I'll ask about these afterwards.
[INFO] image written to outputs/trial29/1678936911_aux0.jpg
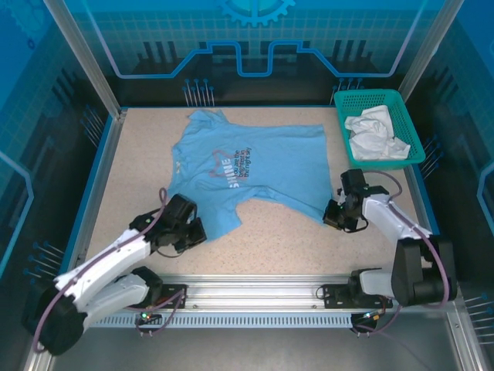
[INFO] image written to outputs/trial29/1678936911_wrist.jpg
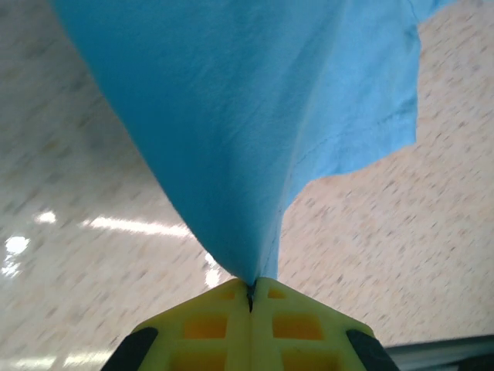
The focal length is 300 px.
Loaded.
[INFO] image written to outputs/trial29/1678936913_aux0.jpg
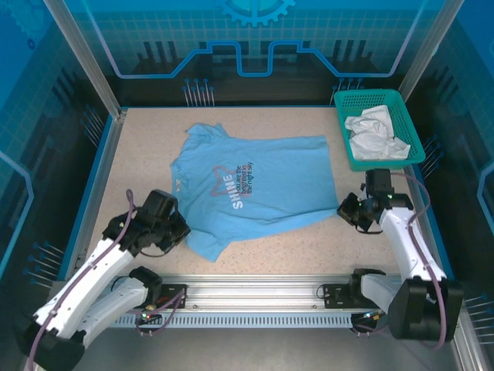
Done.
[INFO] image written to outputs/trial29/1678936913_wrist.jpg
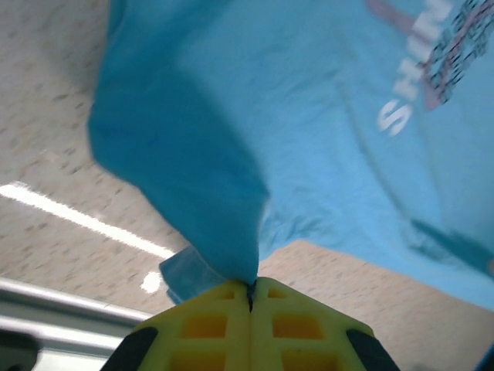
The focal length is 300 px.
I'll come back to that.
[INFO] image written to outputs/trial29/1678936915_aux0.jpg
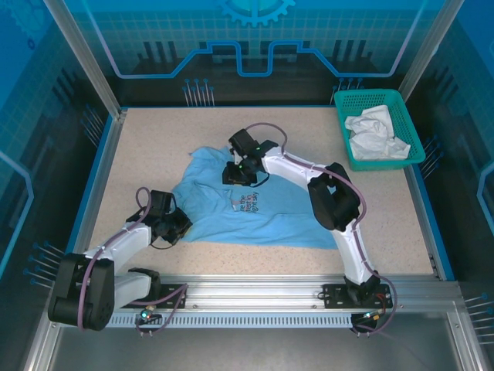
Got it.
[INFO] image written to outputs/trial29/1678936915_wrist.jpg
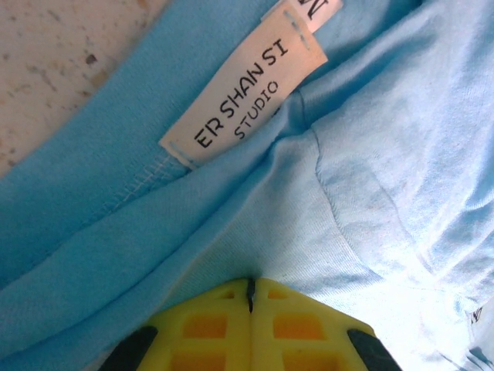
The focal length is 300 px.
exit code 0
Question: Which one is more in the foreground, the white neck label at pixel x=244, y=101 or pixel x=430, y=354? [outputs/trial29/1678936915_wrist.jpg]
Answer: The white neck label at pixel x=244, y=101

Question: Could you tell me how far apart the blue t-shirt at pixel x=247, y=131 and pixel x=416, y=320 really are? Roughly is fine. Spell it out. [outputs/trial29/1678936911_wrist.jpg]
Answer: Twenty-five centimetres

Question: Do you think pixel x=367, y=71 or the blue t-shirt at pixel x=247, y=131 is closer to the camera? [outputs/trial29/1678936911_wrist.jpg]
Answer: The blue t-shirt at pixel x=247, y=131

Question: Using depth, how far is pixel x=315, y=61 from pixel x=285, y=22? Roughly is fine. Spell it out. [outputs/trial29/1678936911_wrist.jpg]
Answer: Two centimetres

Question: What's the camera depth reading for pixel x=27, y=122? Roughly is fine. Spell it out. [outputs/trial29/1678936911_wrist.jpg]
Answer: Eleven centimetres

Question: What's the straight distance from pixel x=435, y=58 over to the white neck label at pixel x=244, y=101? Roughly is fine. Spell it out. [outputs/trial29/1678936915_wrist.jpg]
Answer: Six centimetres

